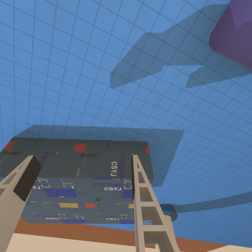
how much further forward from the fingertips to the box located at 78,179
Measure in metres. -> ~0.019 meters
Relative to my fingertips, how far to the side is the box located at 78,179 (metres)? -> Left 0.023 meters
